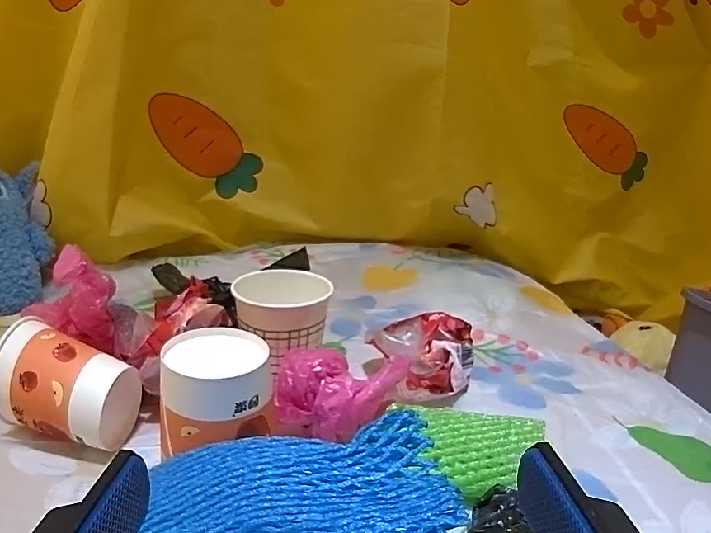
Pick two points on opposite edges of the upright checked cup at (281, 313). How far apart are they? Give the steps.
Physical span ~ 6.0 cm
Opposite edges: (236, 321), (328, 306)
Apparent span = sqrt((328 - 236)**2 + (321 - 306)**2) = 93 px
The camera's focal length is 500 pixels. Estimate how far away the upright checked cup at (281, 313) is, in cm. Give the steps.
Distance = focal length * physical span / apparent span = 500 * 6.0 / 93 = 32.3 cm
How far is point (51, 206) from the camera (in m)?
0.483
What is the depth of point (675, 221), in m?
0.654
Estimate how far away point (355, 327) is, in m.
0.468
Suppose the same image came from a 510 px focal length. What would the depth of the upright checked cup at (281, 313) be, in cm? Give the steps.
Distance = focal length * physical span / apparent span = 510 * 6.0 / 93 = 32.9 cm
